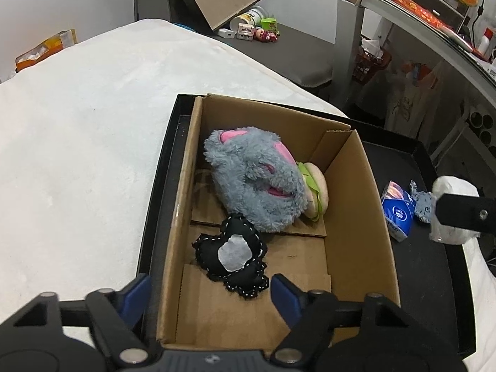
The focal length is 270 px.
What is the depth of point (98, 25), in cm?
112.4
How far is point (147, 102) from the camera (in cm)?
35.7
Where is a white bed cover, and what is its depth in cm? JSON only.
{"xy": [41, 174], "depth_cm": 27.7}
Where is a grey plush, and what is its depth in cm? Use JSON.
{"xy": [243, 163], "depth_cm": 20.0}
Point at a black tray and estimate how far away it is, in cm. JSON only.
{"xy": [434, 285], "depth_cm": 24.5}
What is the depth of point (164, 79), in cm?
39.2
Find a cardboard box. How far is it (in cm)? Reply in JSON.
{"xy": [343, 254], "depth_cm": 21.8}
